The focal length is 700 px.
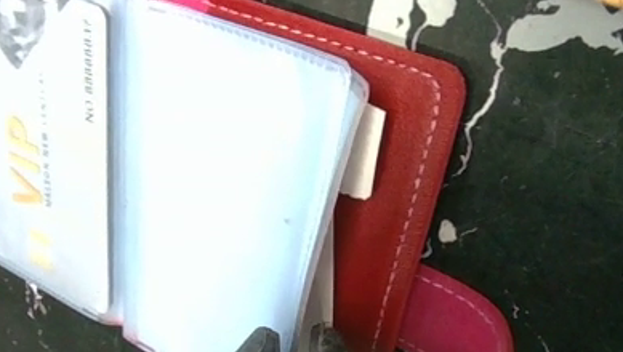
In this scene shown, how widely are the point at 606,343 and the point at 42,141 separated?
0.471 feet

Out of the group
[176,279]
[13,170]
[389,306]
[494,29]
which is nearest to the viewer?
[494,29]

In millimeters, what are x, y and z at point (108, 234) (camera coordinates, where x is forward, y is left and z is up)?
(181, 53, -15)

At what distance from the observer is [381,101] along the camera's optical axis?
133 mm

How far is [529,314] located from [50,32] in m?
0.13

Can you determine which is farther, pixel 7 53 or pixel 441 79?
pixel 7 53

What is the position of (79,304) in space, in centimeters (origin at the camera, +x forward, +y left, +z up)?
(19.8, 6.7, -3.7)

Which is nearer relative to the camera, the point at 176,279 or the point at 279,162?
the point at 279,162

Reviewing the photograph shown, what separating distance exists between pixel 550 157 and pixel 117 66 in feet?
0.32

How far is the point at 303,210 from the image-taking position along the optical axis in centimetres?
14.4

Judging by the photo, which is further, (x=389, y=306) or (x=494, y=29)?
(x=389, y=306)

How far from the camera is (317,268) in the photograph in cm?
14.8

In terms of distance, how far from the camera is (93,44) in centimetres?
16.3

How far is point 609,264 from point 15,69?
0.15 meters

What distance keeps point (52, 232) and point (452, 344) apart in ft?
0.38

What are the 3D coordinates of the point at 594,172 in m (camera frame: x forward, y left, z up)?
(0.118, -0.048, 0.001)

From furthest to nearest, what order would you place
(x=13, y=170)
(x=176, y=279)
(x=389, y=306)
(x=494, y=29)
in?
(x=13, y=170) > (x=176, y=279) > (x=389, y=306) > (x=494, y=29)

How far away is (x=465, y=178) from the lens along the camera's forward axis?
13.2 centimetres

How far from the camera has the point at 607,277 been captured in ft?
0.40

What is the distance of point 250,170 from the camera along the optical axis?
0.15 meters

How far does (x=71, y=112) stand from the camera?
6.86 inches

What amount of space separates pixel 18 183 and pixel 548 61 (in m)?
0.14

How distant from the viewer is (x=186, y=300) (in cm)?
17.2
